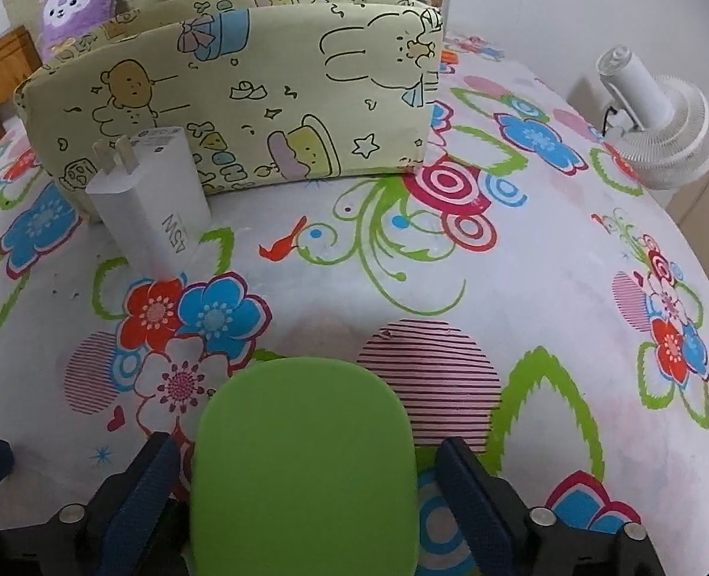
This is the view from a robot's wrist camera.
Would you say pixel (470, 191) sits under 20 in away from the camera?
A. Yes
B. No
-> A
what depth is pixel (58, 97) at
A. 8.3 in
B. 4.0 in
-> B
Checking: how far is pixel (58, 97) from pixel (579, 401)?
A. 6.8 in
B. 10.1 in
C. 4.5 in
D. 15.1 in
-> B
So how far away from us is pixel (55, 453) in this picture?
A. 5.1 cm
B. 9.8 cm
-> B
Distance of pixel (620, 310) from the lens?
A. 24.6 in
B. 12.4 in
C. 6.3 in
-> C
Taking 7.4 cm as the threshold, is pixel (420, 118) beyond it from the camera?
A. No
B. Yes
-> B
